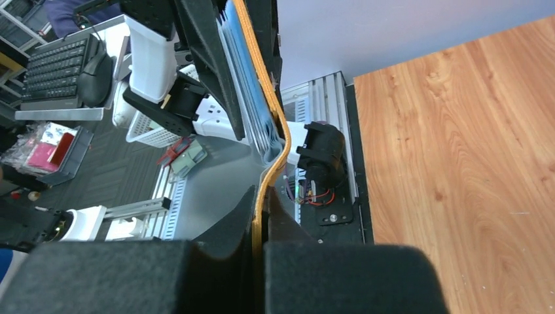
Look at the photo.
- Which has the larger depth value, the spot at x=546, y=190 or the spot at x=454, y=81?
- The spot at x=454, y=81
- Which has the larger depth value, the spot at x=363, y=38 or the spot at x=389, y=275?
- The spot at x=363, y=38
- Which has the larger depth value, the spot at x=77, y=57 or the spot at x=14, y=18?
- The spot at x=14, y=18
- how about the spot at x=31, y=171, is it farther than 50 inches from the camera
- Yes
